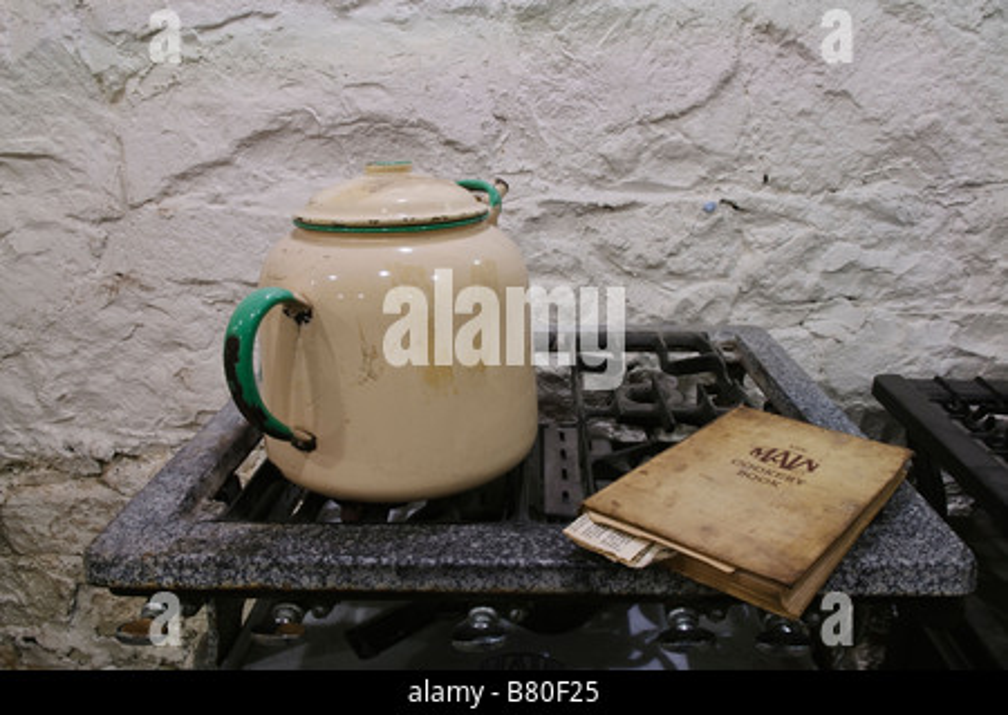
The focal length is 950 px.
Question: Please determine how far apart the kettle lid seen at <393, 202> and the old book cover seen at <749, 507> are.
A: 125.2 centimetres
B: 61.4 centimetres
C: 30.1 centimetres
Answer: C: 30.1 centimetres

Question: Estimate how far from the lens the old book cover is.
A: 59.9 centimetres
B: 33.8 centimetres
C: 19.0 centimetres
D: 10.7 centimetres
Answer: A: 59.9 centimetres

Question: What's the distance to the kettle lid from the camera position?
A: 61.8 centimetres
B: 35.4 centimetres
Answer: A: 61.8 centimetres

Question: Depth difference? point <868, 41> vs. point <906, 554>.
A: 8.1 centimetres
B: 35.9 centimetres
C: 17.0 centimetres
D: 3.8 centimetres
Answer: B: 35.9 centimetres

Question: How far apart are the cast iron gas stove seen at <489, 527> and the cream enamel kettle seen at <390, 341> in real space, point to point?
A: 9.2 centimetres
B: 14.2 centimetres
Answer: B: 14.2 centimetres

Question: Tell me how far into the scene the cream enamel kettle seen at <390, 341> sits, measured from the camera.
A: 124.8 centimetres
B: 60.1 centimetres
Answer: B: 60.1 centimetres

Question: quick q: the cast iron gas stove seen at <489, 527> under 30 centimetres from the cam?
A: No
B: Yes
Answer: A: No

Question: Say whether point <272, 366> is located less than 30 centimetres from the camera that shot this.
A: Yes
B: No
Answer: B: No

